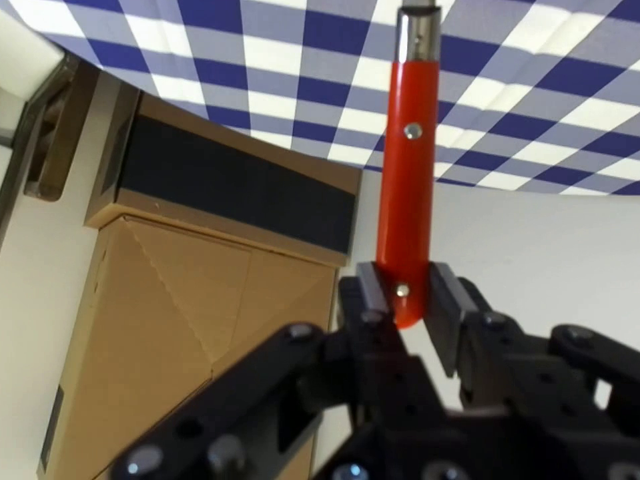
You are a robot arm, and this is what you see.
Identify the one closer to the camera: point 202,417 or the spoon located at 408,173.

point 202,417

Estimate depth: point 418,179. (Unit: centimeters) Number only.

15

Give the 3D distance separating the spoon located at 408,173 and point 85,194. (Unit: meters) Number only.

1.09

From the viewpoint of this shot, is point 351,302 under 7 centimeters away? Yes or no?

no

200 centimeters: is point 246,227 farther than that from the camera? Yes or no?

no

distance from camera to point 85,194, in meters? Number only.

1.09

